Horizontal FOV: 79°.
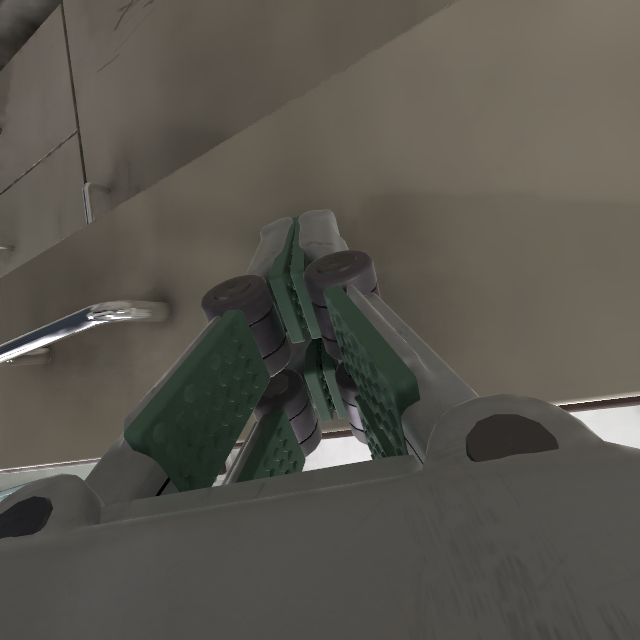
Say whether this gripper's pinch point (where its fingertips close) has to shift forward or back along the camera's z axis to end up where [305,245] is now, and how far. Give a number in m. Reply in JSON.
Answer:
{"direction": "back", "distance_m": 0.028}

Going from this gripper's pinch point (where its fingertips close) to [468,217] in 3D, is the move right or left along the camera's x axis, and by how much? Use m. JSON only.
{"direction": "right", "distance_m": 0.053}

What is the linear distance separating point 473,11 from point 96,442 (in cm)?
27.9

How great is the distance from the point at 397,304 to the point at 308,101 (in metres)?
0.10

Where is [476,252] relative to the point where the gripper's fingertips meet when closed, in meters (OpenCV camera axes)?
(0.055, -0.017, 0.003)

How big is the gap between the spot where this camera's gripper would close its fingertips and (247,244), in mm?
67

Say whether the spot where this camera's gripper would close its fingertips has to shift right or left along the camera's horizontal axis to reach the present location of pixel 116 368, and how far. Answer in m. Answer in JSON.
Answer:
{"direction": "left", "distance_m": 0.117}

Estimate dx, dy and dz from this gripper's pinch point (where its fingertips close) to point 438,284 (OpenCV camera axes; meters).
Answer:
(0.044, -0.007, 0.009)

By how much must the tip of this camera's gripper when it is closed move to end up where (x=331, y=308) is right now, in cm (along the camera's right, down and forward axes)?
(0.4, 0.4, -5.3)

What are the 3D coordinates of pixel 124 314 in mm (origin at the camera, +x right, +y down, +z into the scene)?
(-92, -3, 182)

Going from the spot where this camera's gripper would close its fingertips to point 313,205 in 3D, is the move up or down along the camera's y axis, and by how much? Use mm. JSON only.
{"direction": "up", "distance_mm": 42}

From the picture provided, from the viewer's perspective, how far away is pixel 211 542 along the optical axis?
0.04m

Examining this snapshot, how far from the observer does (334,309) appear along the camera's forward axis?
73 millimetres

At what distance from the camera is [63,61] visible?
1.949 feet

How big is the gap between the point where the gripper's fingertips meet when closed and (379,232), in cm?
4.2

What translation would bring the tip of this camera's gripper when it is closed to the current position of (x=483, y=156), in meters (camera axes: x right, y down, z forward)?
(0.057, -0.050, 0.003)

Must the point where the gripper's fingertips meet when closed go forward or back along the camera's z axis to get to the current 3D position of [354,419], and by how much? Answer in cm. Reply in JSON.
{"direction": "back", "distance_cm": 2.7}

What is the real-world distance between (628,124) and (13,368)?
369mm

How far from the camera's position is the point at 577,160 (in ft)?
0.39

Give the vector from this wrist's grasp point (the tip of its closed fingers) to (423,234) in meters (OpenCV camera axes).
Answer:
(0.039, -0.025, 0.012)
